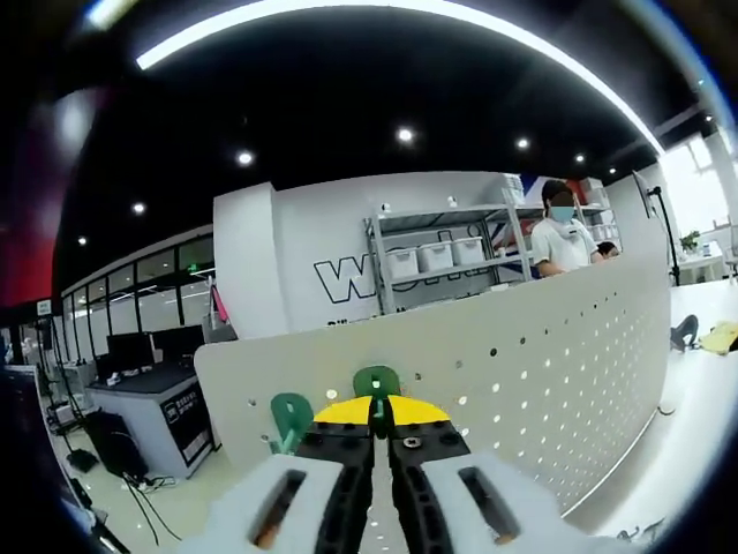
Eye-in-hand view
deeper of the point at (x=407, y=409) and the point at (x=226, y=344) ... the point at (x=226, y=344)
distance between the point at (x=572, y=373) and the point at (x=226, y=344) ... 26.1 cm
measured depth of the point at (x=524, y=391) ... 14.0 cm
